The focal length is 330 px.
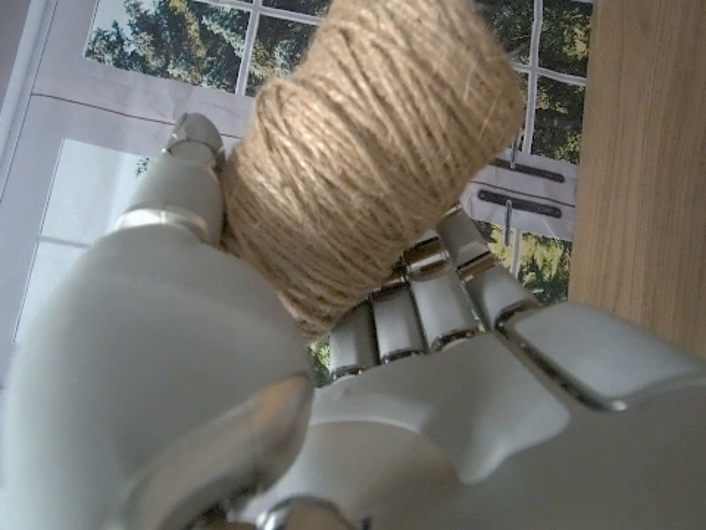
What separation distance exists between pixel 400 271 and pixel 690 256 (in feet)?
1.160

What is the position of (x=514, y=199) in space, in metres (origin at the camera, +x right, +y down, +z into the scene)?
(0.220, -0.082, 0.457)

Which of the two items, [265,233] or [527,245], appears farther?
[527,245]

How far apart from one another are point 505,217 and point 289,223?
1.410ft

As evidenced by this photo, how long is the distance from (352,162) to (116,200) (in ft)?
1.429

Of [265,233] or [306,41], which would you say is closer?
[265,233]

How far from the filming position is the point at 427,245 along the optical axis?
0.117m

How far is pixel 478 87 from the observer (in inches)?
3.36

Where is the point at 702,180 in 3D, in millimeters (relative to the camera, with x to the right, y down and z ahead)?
(322, -71, 314)

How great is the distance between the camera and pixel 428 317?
10.2cm

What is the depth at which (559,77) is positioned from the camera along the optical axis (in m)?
0.491

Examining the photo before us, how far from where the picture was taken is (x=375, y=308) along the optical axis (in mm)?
114

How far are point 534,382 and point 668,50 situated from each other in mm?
492

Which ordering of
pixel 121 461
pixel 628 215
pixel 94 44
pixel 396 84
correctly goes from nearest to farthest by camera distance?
pixel 121 461 → pixel 396 84 → pixel 628 215 → pixel 94 44

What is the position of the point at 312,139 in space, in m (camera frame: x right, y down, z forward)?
(-0.011, -0.030, 0.086)

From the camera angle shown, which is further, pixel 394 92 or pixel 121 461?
pixel 394 92

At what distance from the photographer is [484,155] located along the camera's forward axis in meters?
0.097

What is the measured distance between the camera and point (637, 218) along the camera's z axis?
1.223ft

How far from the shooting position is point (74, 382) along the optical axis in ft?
0.135

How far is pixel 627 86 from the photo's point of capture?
41.5cm

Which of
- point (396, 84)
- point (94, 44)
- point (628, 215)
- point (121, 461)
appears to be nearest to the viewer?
point (121, 461)

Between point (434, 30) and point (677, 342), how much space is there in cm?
38.3

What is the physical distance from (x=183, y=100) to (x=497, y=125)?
0.456m
